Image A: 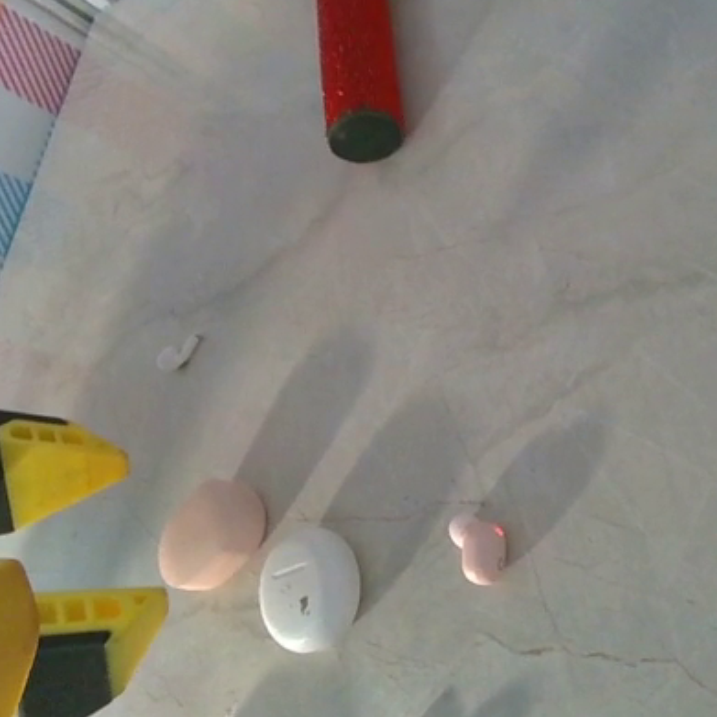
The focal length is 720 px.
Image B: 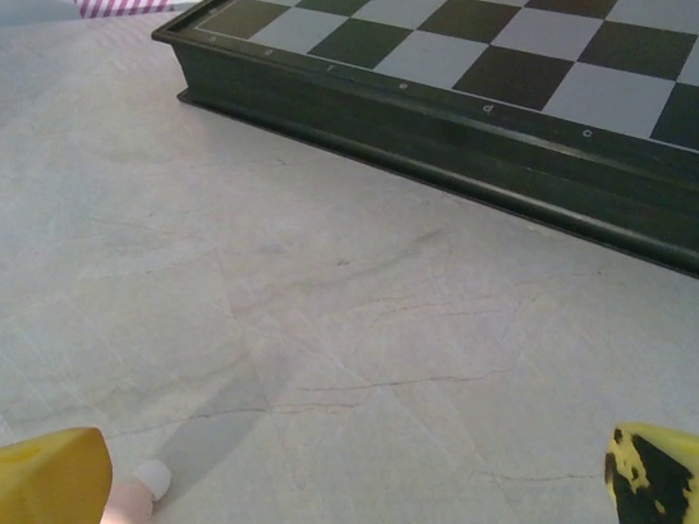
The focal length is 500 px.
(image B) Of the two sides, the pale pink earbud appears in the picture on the left.
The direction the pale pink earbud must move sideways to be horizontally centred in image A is left.
